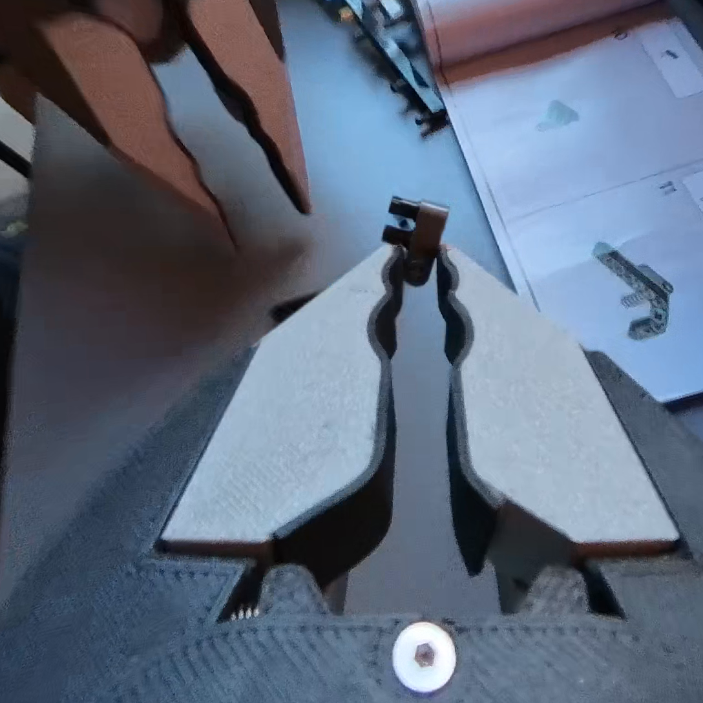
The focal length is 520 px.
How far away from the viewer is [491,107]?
0.244 metres

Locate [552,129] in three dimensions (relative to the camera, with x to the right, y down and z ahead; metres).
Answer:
(0.099, -0.108, 0.231)

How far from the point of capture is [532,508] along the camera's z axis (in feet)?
0.221

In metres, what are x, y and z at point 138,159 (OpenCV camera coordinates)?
(-0.078, -0.074, 0.205)

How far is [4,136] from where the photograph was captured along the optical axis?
62.56 inches

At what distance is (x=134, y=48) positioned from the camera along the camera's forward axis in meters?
0.194

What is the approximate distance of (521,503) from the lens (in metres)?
0.068

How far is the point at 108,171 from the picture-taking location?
1.009ft

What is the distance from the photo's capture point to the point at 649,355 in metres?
0.187

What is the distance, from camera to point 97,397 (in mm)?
258

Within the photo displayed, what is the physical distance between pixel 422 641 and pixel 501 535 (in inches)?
0.82

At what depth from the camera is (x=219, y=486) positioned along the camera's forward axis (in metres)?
0.076

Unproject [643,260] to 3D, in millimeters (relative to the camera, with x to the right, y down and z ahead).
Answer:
(123, -39, 199)
